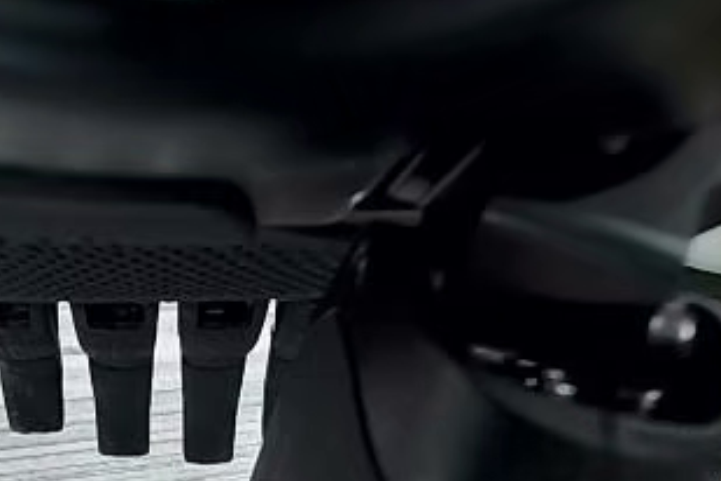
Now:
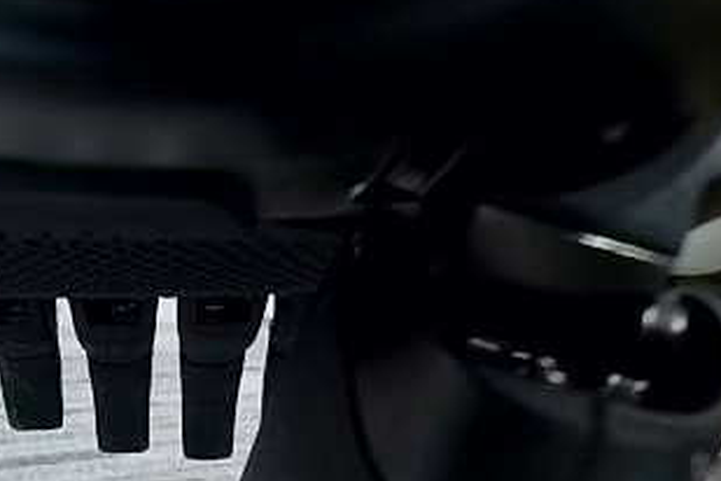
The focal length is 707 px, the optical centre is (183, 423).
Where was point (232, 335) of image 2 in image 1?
on the gripper
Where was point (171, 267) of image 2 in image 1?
on the gripper
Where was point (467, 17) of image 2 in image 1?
on the gripper
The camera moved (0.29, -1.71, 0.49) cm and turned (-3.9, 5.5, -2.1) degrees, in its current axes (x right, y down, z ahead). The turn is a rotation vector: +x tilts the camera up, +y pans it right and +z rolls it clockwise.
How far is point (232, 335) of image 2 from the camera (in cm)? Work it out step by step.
Match in image 1: it moves with the camera, so can't triangulate
Estimated depth ~ 13.2 cm
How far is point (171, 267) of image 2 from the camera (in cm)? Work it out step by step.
Match in image 1: it moves with the camera, so can't triangulate
Estimated depth ~ 7.8 cm
